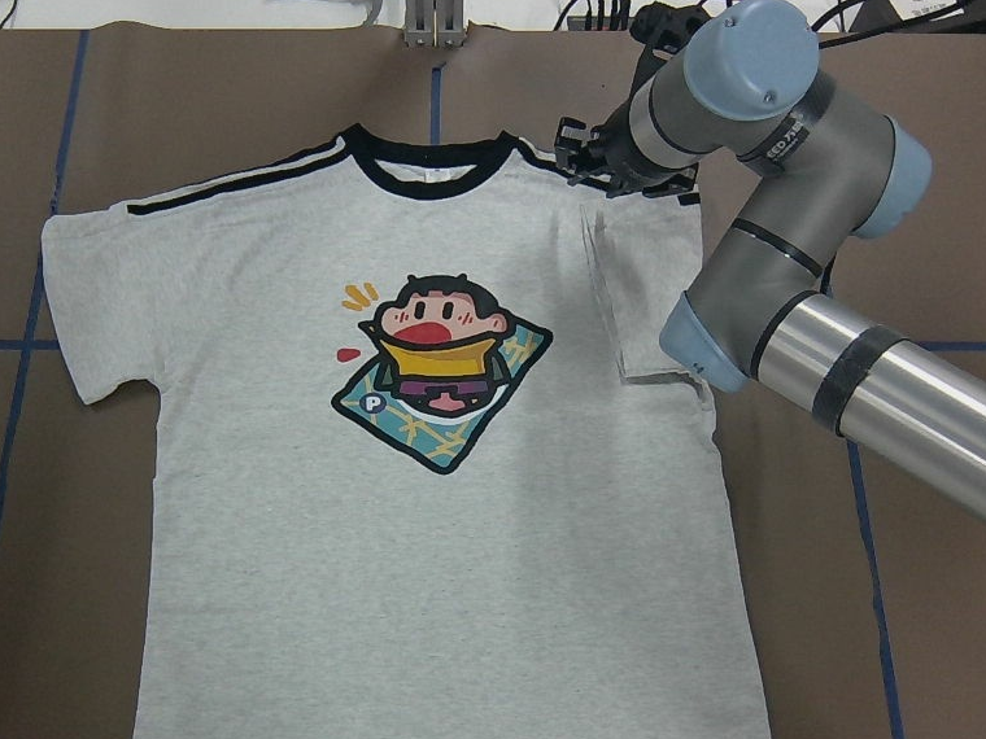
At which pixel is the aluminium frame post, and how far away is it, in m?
(433, 17), 0.991 m
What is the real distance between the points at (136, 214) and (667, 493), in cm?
60.6
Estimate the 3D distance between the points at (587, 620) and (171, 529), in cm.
38.3
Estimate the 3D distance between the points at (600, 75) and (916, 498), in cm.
56.8
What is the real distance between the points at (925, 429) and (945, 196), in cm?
53.7
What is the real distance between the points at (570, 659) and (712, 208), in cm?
50.4
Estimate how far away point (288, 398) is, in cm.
87.1
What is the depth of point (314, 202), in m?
0.947
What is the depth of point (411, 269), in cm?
92.7
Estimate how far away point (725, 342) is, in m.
0.659
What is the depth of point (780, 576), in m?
0.821
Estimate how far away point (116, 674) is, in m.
0.787
